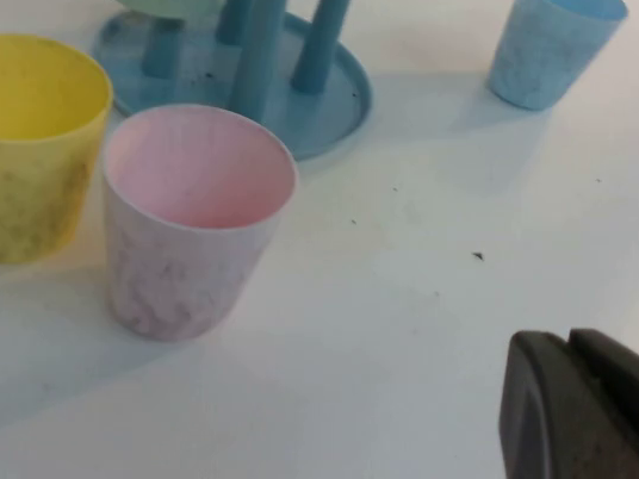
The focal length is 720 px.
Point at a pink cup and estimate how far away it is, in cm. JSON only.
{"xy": [196, 217], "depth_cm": 34.3}
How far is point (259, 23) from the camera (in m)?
0.41
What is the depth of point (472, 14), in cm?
66.2
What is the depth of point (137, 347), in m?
0.32
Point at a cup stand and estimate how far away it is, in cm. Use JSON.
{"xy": [315, 104], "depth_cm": 49.3}
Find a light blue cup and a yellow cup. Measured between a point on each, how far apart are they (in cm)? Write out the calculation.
Light blue cup: at (554, 36), depth: about 51.5 cm
Yellow cup: at (7, 144), depth: about 27.8 cm
Offset across the image: about 31.4 cm
Depth offset = 51.5 - 27.8 = 23.7 cm
Total distance = sqrt(offset across the image^2 + depth offset^2) = sqrt(31.4^2 + 23.7^2) = 39.3 cm
